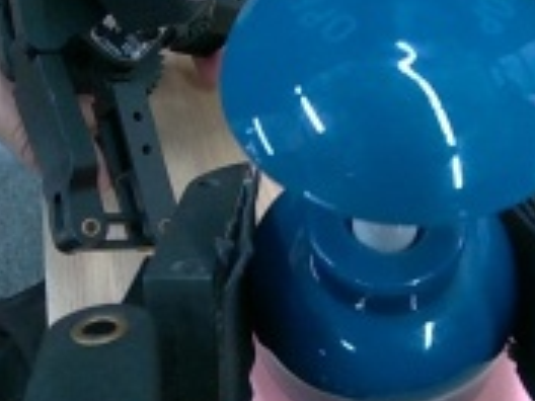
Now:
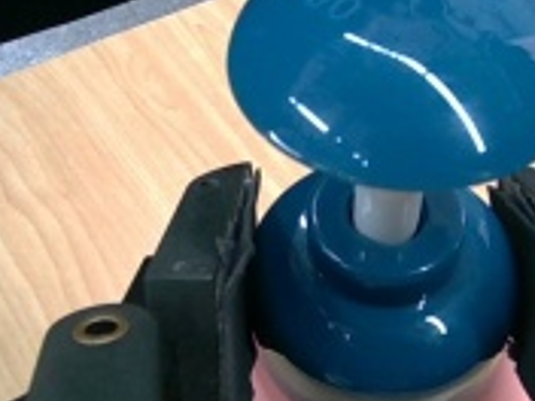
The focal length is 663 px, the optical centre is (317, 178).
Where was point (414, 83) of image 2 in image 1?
moved
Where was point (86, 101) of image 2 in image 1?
out of view
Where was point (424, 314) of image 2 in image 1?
moved
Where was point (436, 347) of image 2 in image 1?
moved
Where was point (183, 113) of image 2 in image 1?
out of view
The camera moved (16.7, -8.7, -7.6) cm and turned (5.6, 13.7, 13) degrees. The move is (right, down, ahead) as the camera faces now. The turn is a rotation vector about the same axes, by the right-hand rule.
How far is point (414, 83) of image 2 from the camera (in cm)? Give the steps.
Match in image 1: it moved, so can't triangulate
Depth by eye ~ 5.5 cm
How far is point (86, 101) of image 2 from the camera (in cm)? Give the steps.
Match in image 1: out of view, so can't triangulate
Depth by eye ~ 48.2 cm
